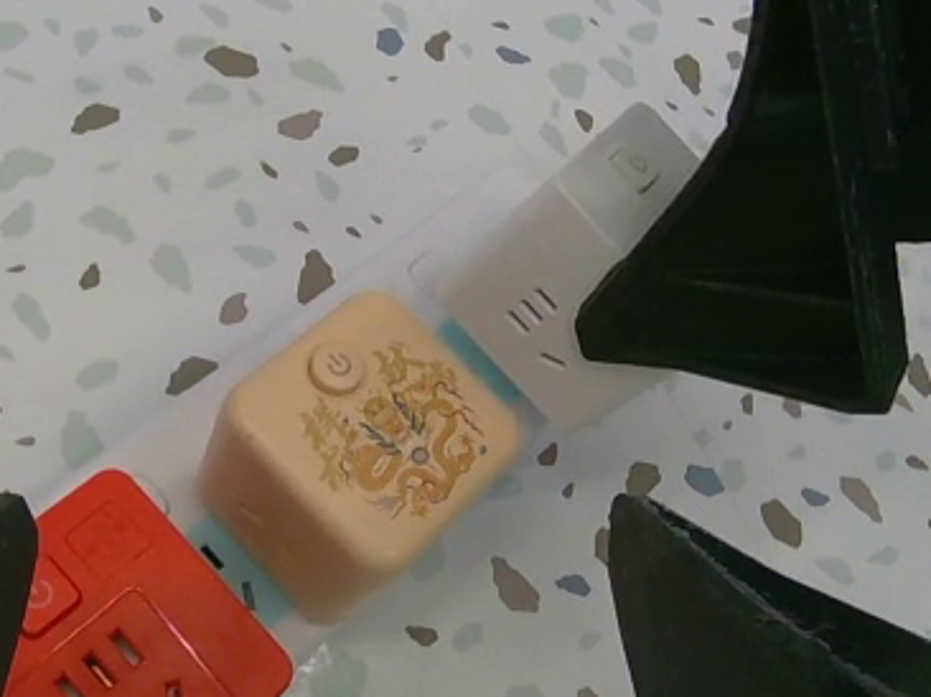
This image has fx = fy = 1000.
If I'm looking into the lens and want the white socket adapter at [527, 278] moved next to the beige cube at [365, 433], do I move it to my left or right?
Answer:
Right.
Scanning the image from left to right, is the beige cube at [365, 433] passed before the white socket adapter?
Answer:
Yes.
If objects in the photo were listed from top to bottom, which of the beige cube at [365, 433] or the white socket adapter would come earlier?
Answer:
The white socket adapter.
